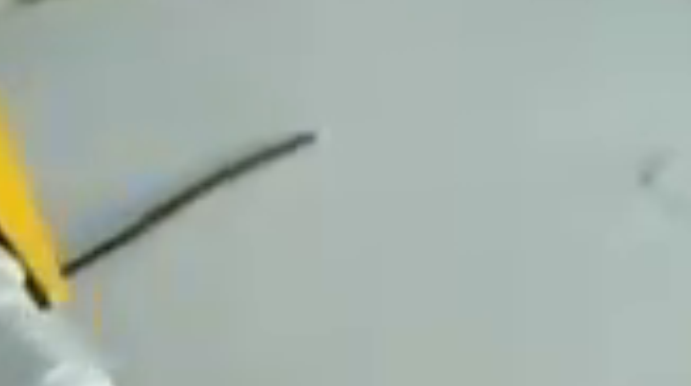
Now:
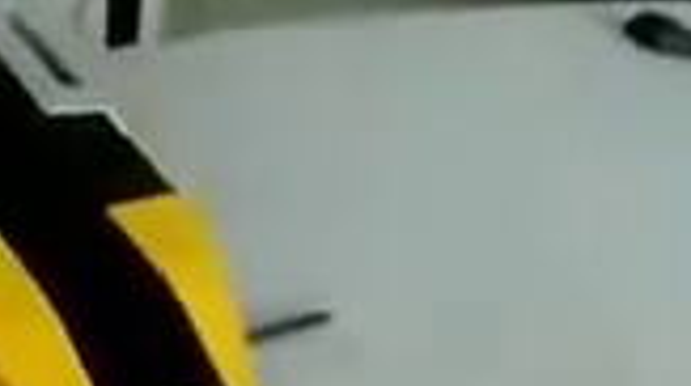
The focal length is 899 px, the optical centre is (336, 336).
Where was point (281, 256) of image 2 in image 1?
[125, 185]
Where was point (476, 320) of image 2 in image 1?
[345, 221]
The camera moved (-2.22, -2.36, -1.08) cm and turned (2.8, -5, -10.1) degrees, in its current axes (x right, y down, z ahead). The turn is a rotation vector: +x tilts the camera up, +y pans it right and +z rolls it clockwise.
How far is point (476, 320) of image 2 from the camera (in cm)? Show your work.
Match in image 1: (345, 221)
Lens distortion: small
With the camera's turn undone = (345, 221) rotated by (-2.8, 5, 10.1) degrees = (439, 275)
Shift in y = 275 − 320 = -45 px
Pixels from centre = 275 − 336 = -61 px
Depth = (focal length × move down − pixels from centre × move ahead) / shift = (899 × (-2.36) − (-61) × (-1.08)) / (-45) = (-2121.64 − 65.88) / (-45) = -2187.52 / (-45) = 48.6 cm
